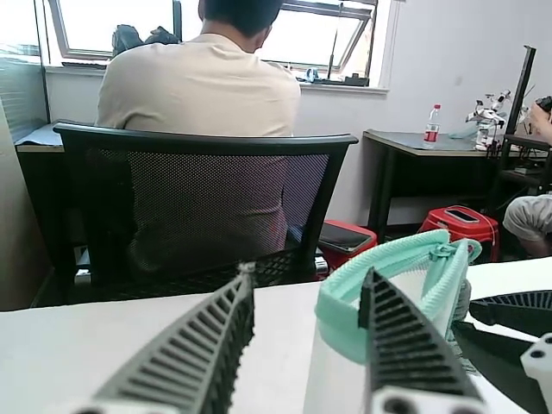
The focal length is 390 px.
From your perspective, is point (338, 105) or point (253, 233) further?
point (338, 105)

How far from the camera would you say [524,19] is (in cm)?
212.7

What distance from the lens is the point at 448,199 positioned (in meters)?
2.15

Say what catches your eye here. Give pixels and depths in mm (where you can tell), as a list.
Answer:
- white wall (448, 60): 2163 mm
- red-capped bottle (429, 128)
- red case (457, 226)
- black mesh office chair (207, 207)
- dark desk (414, 140)

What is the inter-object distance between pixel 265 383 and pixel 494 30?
244.3 centimetres

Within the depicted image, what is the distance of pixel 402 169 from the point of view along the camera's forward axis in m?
2.07

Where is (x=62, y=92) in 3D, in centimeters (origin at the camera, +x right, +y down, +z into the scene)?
(-88.5, -47.7, 161.9)

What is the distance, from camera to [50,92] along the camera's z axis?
5.277 feet

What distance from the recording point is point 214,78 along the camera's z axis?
26.79 inches

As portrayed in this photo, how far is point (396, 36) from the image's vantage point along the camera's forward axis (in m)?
2.08

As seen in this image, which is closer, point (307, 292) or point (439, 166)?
point (307, 292)

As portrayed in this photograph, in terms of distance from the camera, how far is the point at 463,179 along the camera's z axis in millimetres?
2113

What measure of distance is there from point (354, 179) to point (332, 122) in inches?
13.83

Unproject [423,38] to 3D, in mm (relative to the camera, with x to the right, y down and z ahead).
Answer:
(793, -913, 2105)

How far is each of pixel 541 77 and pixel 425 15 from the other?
80.1 centimetres

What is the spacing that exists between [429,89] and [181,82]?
1.91m

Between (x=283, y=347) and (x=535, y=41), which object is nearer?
(x=283, y=347)

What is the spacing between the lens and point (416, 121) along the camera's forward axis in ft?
7.34
